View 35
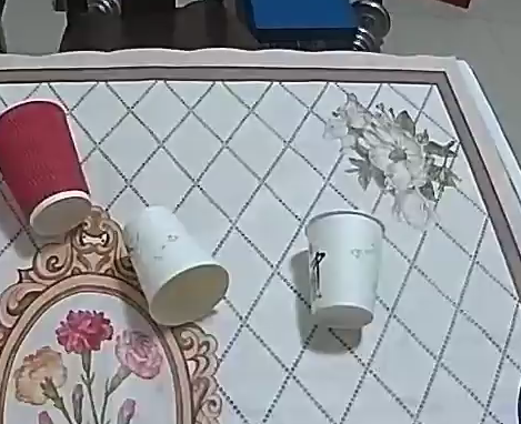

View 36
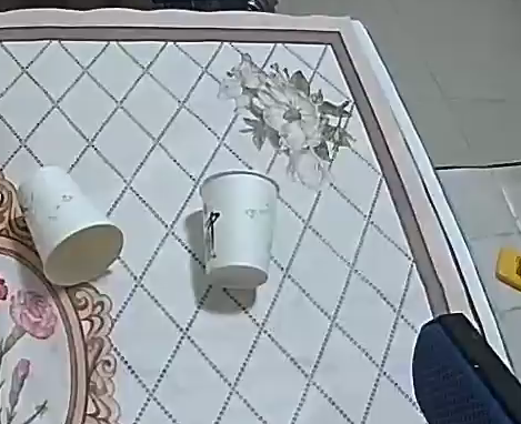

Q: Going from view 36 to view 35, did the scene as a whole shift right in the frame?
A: yes
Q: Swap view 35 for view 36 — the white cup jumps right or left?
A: left
